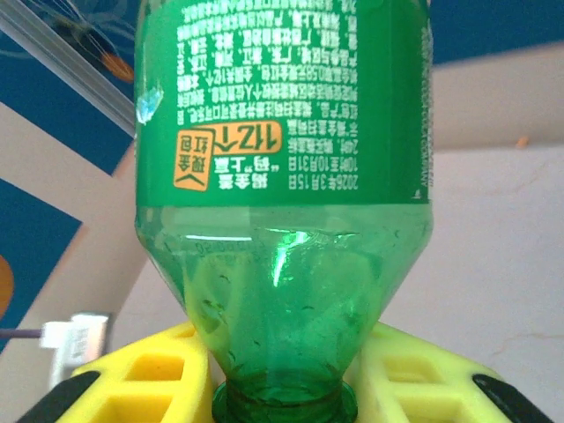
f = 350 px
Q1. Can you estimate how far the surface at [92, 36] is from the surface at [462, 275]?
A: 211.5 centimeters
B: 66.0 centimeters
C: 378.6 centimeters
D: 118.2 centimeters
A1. B

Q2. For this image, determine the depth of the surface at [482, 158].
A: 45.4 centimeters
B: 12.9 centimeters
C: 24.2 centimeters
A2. A

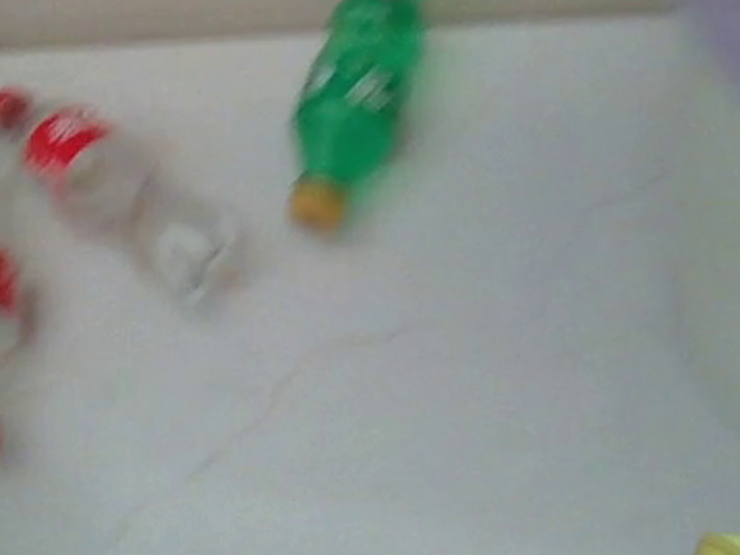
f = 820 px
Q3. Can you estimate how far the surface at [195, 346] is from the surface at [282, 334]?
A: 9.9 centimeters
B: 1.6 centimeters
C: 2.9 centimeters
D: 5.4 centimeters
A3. D

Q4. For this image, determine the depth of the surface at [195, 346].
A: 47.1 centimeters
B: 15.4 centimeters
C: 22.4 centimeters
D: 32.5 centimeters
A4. A

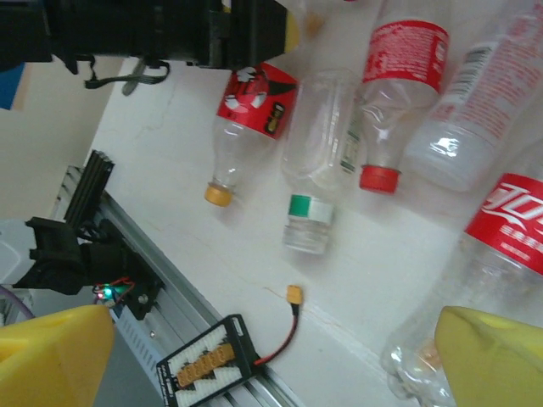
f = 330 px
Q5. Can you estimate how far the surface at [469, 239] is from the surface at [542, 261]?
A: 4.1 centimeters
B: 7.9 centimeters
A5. A

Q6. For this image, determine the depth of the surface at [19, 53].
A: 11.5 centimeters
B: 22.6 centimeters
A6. B

